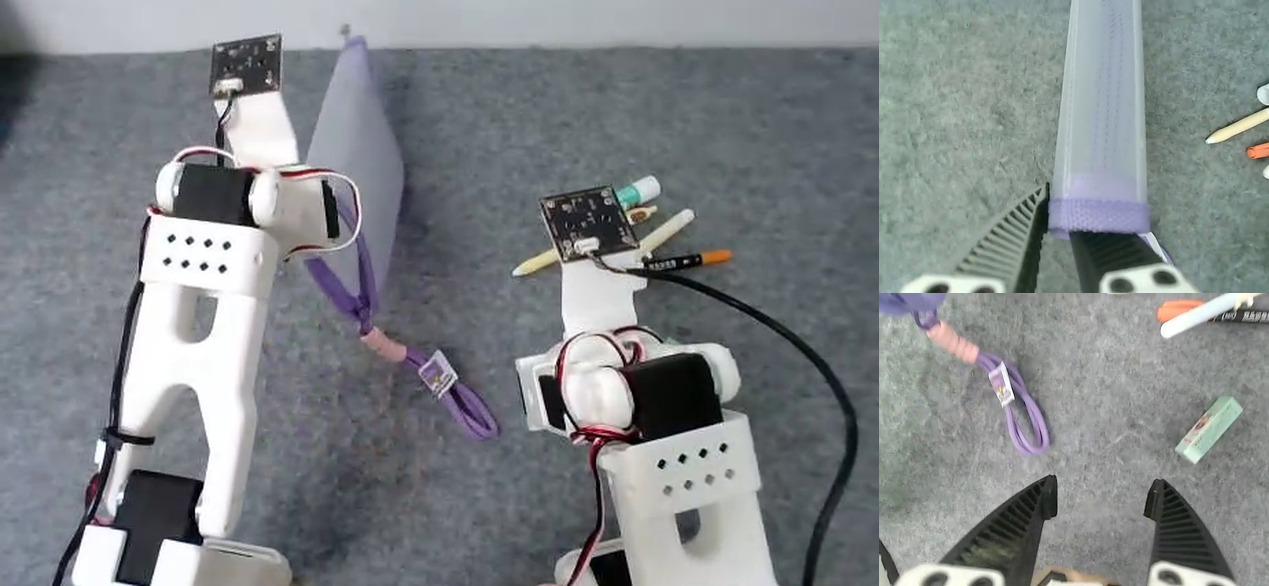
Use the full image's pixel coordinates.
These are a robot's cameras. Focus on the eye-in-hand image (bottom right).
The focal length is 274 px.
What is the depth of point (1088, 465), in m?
0.24
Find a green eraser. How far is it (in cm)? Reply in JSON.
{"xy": [1209, 428], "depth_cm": 22.5}
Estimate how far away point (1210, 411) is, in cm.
23.6
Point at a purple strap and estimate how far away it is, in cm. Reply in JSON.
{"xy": [1021, 418], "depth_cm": 24.4}
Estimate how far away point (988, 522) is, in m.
0.10
